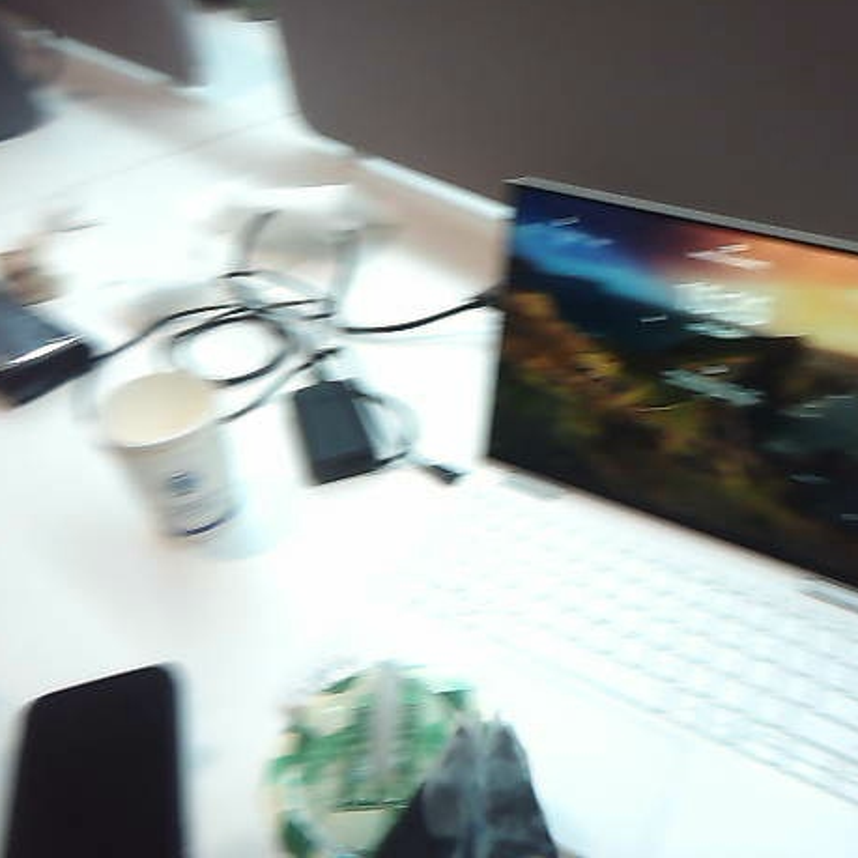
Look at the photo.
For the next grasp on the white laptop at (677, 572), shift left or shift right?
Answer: Right
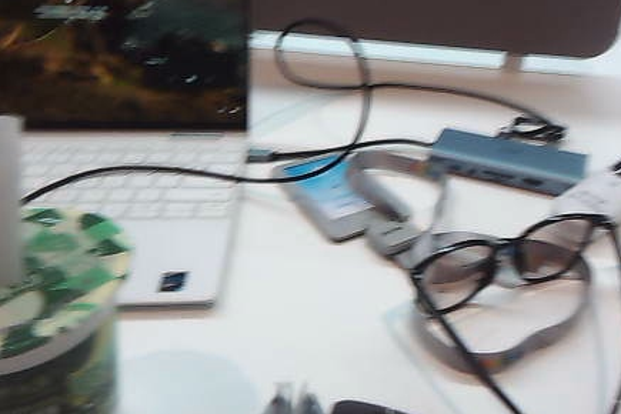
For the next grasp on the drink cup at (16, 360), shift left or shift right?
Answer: Left
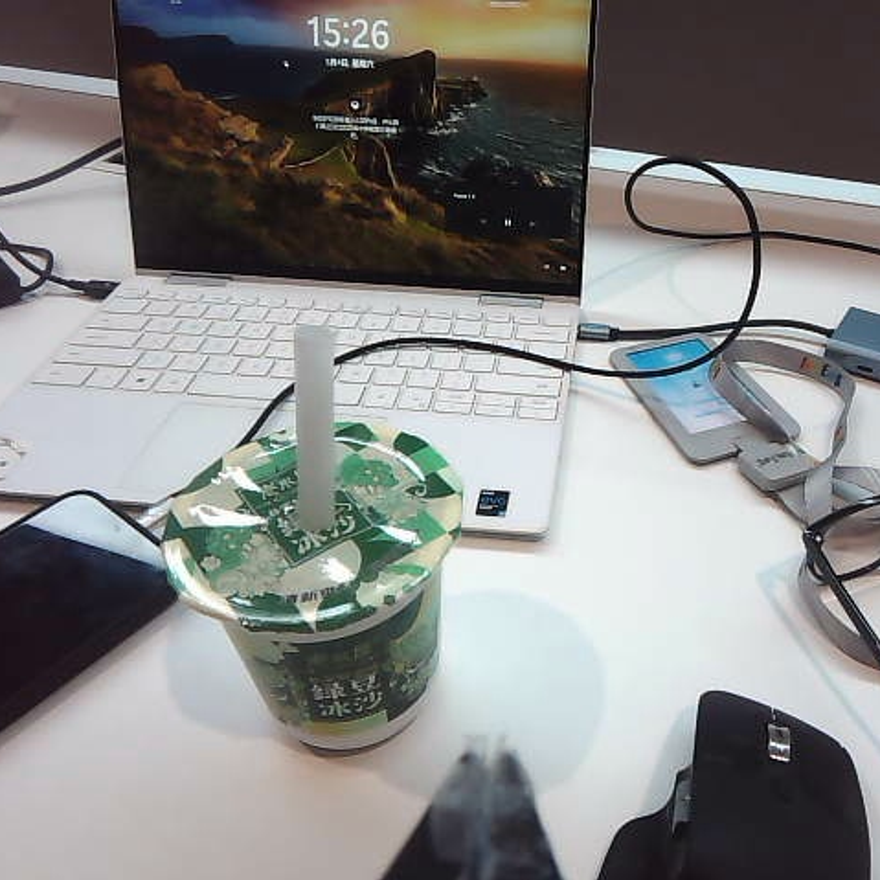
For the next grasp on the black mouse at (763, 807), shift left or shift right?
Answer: Right
